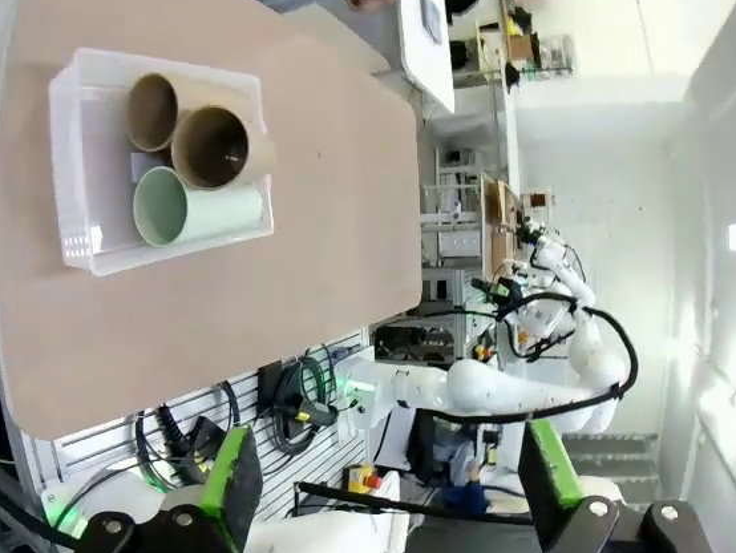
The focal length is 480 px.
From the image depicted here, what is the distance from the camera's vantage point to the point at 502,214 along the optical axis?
2.71 m

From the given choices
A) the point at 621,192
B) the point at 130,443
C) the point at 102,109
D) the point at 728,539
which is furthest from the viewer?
the point at 621,192

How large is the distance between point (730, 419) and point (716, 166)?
2.04 metres

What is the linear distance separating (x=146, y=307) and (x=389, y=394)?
816 millimetres

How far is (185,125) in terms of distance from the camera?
454 mm

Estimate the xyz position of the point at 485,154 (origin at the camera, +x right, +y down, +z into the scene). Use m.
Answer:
(1.267, -1.320, 4.998)

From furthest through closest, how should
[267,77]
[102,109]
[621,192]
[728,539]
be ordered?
[621,192]
[728,539]
[267,77]
[102,109]

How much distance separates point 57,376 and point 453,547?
14.214 ft

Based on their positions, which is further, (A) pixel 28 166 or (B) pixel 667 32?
(B) pixel 667 32

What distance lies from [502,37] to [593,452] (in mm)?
4733

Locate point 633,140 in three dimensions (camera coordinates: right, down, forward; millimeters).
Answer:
(2965, -1548, 4698)

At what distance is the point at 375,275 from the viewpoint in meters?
1.11

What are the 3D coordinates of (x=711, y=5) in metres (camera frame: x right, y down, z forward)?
(3.482, -2.801, 3.440)

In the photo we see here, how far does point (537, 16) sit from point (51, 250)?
555.5cm

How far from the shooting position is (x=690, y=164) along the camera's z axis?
393.8 cm

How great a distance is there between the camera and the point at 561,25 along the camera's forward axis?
4.51 metres

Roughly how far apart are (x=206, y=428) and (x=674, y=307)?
5455 mm

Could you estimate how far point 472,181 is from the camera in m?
4.90

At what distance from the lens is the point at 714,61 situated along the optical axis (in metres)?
2.81

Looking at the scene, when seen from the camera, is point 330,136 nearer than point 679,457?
Yes

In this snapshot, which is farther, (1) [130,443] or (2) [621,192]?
(2) [621,192]

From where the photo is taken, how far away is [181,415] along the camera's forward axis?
0.73 metres

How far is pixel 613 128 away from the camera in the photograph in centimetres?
457.9
